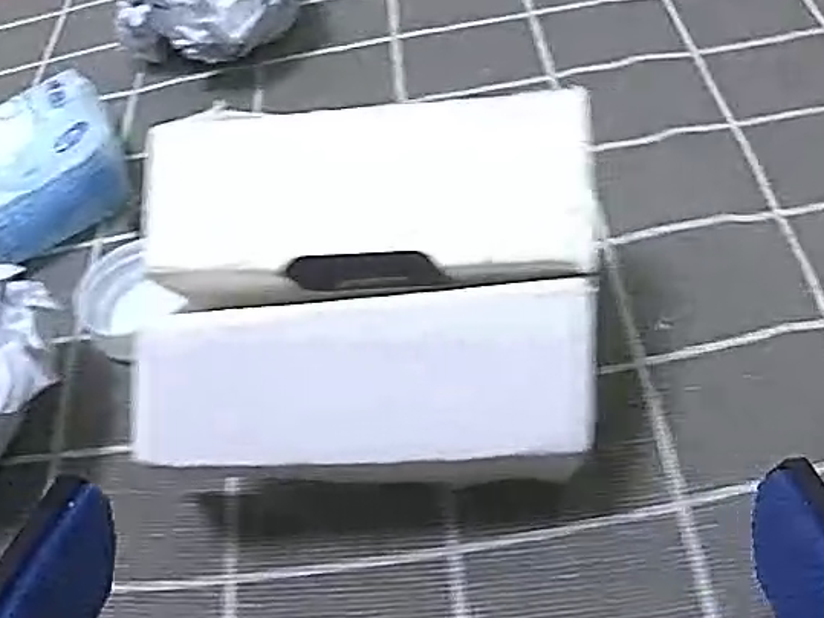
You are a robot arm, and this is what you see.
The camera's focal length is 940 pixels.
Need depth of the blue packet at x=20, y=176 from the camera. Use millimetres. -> ~225 mm
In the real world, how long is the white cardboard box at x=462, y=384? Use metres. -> ~0.074 m
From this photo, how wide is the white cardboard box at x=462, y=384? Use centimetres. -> ~2.8 cm
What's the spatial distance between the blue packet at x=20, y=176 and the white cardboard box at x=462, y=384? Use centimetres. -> ~14.2 cm
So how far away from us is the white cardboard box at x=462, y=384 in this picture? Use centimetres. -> ~14.4 cm
